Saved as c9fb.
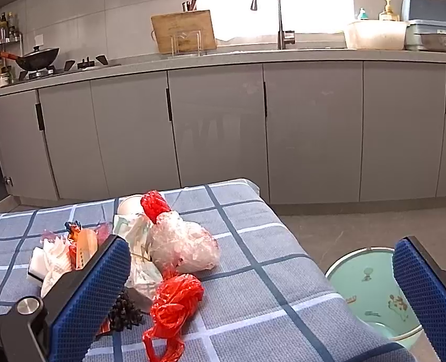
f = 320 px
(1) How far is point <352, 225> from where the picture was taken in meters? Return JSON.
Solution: {"result_m": 1.39}
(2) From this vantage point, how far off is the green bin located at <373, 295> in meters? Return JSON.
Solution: {"result_m": 0.62}
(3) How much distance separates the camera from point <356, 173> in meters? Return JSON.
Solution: {"result_m": 1.39}
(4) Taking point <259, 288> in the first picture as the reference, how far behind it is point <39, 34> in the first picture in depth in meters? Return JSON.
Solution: {"result_m": 1.60}
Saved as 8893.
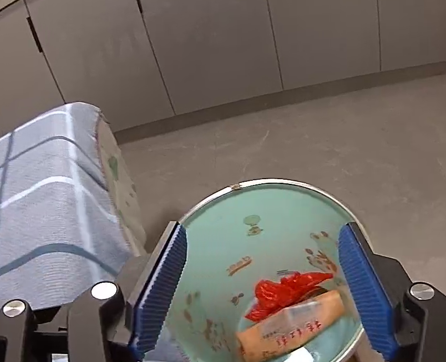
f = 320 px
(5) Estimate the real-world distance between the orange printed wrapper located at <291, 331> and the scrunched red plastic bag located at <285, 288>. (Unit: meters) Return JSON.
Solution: {"result_m": 0.06}
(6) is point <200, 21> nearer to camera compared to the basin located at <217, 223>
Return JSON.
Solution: {"result": false}
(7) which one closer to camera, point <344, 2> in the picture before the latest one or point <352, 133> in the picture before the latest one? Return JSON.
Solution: {"result": "point <352, 133> in the picture before the latest one"}
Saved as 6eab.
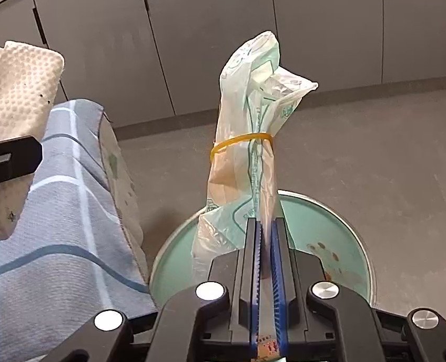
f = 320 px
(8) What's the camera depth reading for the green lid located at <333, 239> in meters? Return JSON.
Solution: {"result_m": 0.34}
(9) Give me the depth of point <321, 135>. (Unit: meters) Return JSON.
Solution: {"result_m": 1.10}
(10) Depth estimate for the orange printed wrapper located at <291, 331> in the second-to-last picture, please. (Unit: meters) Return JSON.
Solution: {"result_m": 0.41}
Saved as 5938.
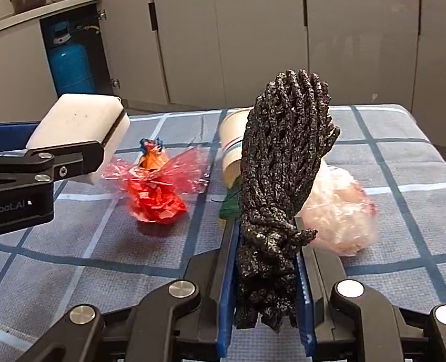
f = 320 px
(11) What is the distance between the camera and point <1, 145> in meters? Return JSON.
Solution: {"result_m": 0.18}
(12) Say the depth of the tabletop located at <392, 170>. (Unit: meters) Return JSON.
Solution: {"result_m": 0.34}
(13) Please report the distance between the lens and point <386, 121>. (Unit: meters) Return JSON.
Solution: {"result_m": 0.44}
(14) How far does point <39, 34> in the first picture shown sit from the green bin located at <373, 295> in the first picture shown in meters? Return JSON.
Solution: {"result_m": 2.61}
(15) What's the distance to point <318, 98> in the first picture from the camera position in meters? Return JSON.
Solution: {"result_m": 1.30}
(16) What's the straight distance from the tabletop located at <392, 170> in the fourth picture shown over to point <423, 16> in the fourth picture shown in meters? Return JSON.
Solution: {"result_m": 0.87}
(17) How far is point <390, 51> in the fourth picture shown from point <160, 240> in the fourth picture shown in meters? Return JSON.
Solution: {"result_m": 1.07}
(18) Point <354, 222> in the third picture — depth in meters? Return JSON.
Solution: {"result_m": 0.80}
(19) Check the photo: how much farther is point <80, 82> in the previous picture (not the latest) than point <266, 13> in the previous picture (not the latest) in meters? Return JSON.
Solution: {"result_m": 0.16}
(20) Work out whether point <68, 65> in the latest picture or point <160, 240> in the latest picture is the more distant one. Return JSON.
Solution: {"result": "point <68, 65> in the latest picture"}
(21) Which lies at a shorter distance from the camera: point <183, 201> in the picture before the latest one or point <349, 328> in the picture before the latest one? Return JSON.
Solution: {"result": "point <349, 328> in the picture before the latest one"}
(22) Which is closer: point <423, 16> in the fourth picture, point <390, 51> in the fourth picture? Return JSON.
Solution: {"result": "point <423, 16> in the fourth picture"}
